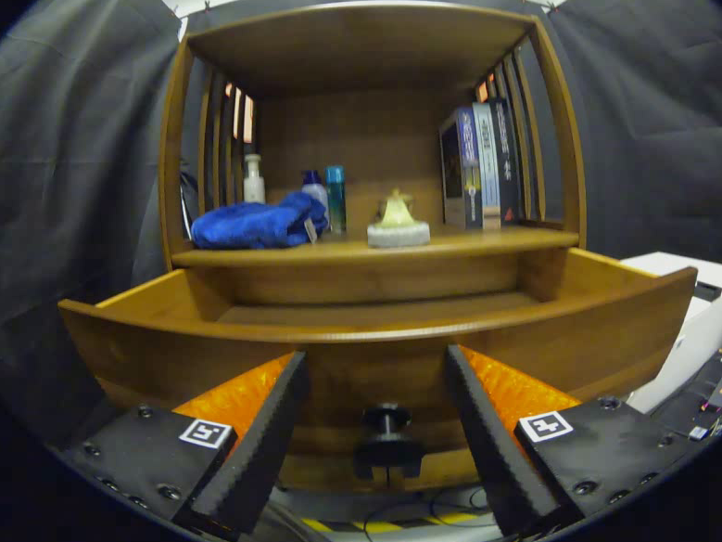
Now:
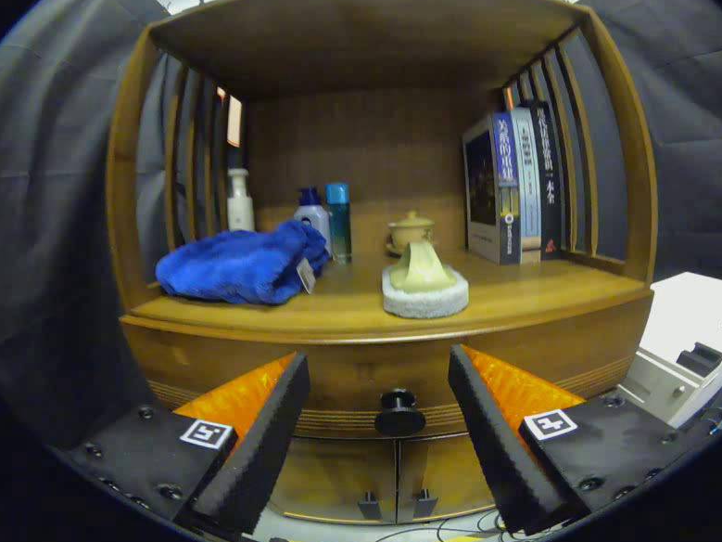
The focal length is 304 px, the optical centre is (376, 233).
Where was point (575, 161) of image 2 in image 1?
[526, 146]
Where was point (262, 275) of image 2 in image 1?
[280, 222]
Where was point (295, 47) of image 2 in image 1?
[302, 57]
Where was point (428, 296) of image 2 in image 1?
[398, 231]
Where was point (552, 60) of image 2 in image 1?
[509, 64]
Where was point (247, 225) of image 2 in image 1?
[260, 200]
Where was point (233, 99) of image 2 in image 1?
[247, 98]
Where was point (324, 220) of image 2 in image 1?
[324, 196]
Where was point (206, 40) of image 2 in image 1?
[229, 49]
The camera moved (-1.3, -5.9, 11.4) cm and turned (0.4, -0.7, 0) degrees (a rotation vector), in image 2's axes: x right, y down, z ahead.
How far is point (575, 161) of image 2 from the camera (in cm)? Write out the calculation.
In image 1: (526, 146)
Lens distortion: too large to triangulate
Depth by eye ≈ 36.1 cm
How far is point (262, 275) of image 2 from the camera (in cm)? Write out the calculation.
In image 1: (280, 222)
Lens distortion: too large to triangulate
Depth by eye ≈ 27.4 cm
